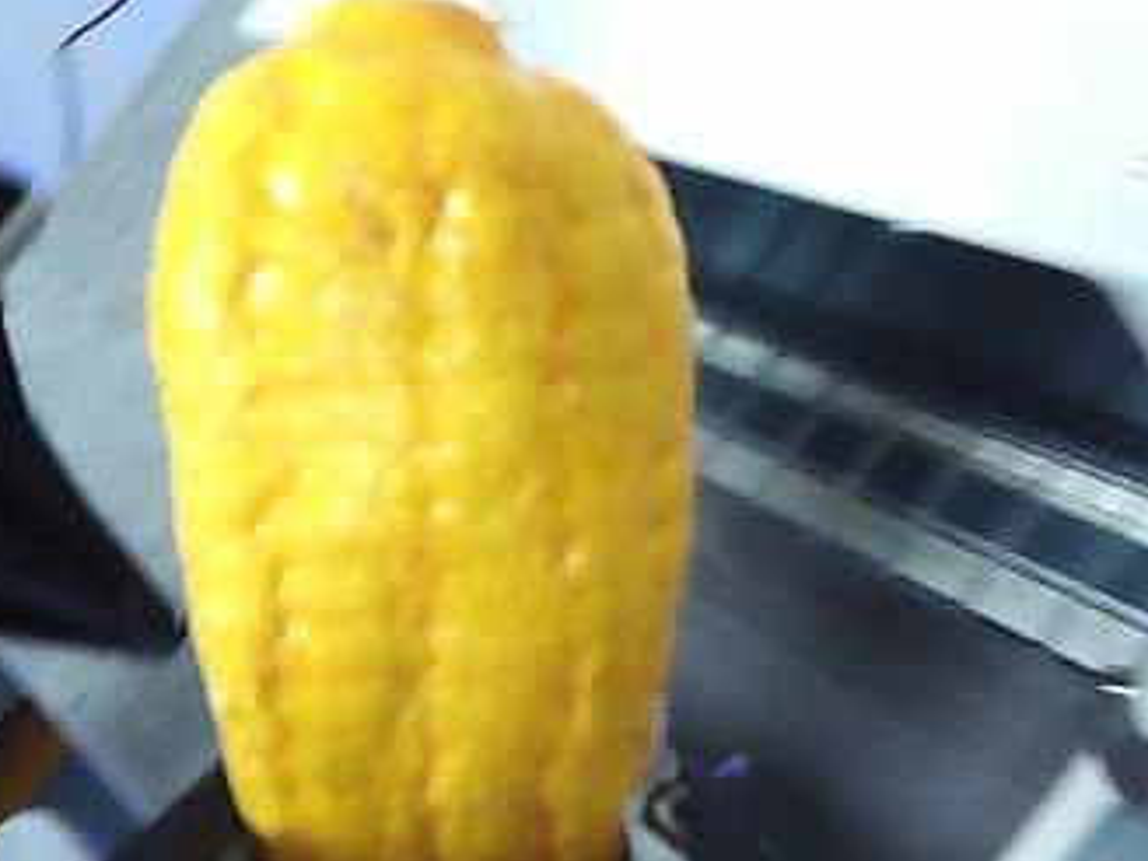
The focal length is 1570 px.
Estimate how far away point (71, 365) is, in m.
0.861
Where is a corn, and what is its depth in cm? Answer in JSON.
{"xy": [418, 533], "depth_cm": 10.3}
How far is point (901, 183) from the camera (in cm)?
29.1
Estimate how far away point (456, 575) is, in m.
0.104
